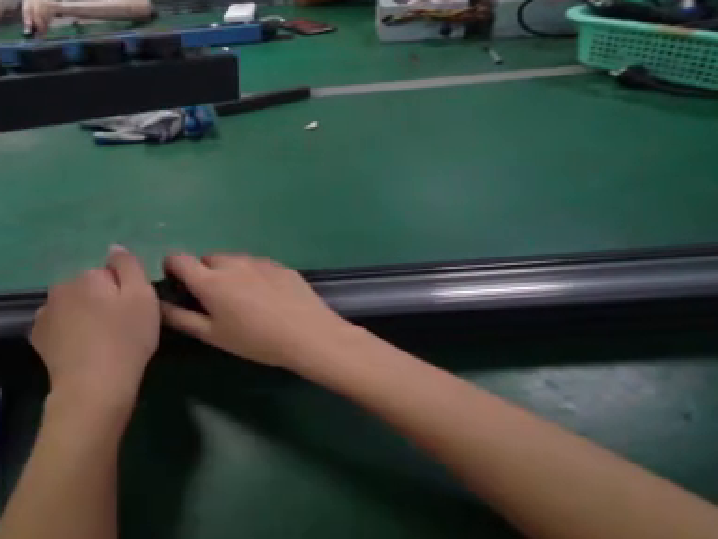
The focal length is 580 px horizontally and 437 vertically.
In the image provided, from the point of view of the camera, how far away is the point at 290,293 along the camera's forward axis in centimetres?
34.9

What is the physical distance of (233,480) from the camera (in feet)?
1.171

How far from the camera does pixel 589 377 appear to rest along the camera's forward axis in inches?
18.92

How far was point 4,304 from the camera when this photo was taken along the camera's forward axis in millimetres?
432

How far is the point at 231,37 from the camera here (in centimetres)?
110.0

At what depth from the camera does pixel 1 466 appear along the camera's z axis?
328 millimetres

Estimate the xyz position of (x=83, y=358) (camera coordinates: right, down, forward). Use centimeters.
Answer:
(-14.7, 6.4, 29.9)

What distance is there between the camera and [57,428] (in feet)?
0.916

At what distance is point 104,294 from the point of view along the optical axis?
1.070ft

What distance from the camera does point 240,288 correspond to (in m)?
0.343
